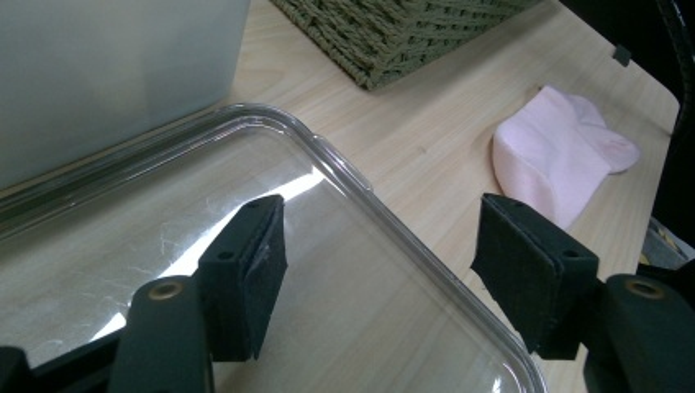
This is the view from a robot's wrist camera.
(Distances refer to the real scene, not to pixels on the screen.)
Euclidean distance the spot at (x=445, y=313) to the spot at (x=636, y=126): 32.3 cm
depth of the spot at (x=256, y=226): 8.2 cm
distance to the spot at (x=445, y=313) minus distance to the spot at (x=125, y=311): 4.2 cm
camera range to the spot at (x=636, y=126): 34.4 cm
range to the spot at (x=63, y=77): 10.4 cm
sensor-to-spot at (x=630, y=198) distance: 27.4 cm
